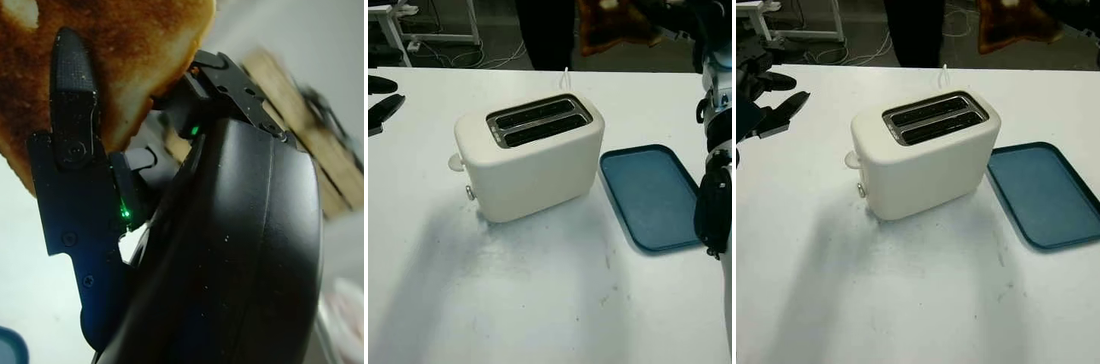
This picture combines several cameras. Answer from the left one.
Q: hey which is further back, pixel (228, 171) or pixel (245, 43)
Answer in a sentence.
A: Pixel (245, 43) is the more distant one.
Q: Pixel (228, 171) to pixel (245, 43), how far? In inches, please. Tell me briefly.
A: Estimated: 144.0 inches.
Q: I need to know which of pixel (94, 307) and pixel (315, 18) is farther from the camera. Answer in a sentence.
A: Pixel (315, 18) is further.
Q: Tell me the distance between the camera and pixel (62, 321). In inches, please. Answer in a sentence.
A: That's 12.2 inches.
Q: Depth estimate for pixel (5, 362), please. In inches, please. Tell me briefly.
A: Approximately 9.2 inches.
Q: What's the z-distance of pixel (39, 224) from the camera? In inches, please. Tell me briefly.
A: Maybe 14.1 inches.
